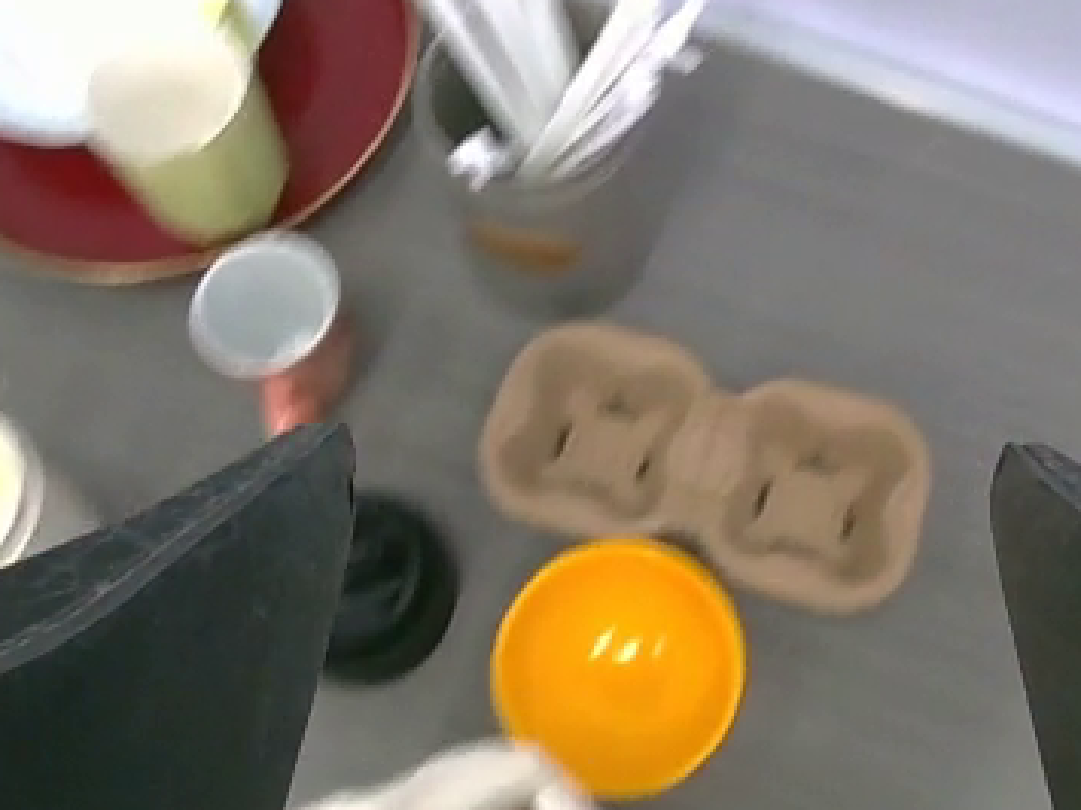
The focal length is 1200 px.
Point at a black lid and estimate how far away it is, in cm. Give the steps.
Position in the image: (397, 598)
Edge pixels: (381, 680), (413, 506)
Size in the image = √((413 − 381)² + (680 − 506)²) = 177 px
Physical size ≈ 8.3 cm
Distance from the camera = focal length × physical size / size in the image = 1200 × 8.3 / 177 = 56.3 cm
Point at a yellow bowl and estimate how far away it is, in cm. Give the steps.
Position in the image: (619, 647)
Edge pixels: (525, 591), (722, 733)
Size in the image = √((722 − 525)² + (733 − 591)²) = 243 px
Physical size ≈ 11.0 cm
Distance from the camera = focal length × physical size / size in the image = 1200 × 11.0 / 243 = 54.3 cm
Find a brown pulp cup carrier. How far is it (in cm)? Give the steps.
Position in the image: (796, 479)
Edge pixels: (495, 401), (918, 526)
Size in the image = √((918 − 495)² + (526 − 401)²) = 441 px
Physical size ≈ 21.4 cm
Distance from the camera = focal length × physical size / size in the image = 1200 × 21.4 / 441 = 58.2 cm
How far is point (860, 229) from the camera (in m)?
0.695
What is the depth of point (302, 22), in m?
0.742
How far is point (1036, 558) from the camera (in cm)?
13.2
